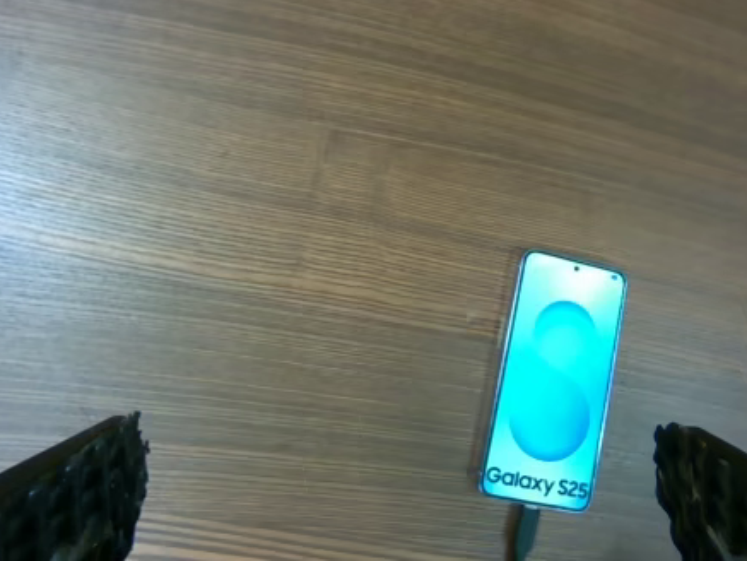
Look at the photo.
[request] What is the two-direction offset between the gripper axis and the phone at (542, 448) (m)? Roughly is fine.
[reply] It's 0.08 m right and 0.17 m down in the gripper's frame.
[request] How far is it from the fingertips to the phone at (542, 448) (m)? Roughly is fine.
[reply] Distance is 0.25 m.
